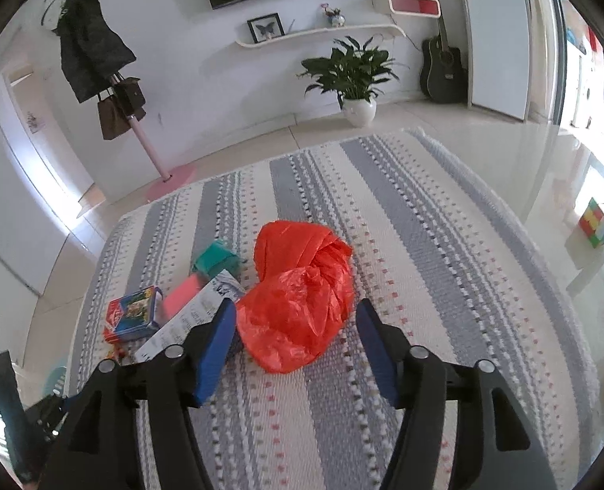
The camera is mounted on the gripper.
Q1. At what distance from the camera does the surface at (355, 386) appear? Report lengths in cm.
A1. 16.4 centimetres

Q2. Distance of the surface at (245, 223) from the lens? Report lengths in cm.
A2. 31.2 centimetres

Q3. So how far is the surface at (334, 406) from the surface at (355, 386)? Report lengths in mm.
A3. 23 millimetres

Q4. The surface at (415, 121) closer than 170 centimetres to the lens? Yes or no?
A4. Yes

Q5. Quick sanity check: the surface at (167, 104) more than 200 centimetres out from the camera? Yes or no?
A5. No

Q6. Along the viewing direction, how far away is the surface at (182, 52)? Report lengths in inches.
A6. 37.3 inches

